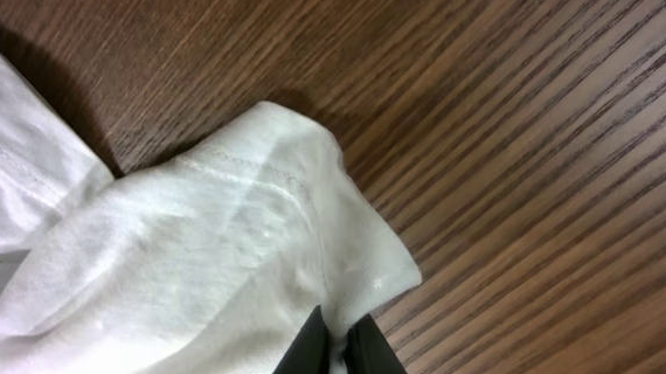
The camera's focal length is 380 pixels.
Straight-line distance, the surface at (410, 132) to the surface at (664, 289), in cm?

10.0 centimetres

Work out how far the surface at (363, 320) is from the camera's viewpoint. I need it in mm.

80 millimetres

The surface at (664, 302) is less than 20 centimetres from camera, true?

yes

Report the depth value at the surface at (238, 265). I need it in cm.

12.8 centimetres

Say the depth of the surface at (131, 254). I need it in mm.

129 millimetres

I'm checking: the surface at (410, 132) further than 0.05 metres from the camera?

yes

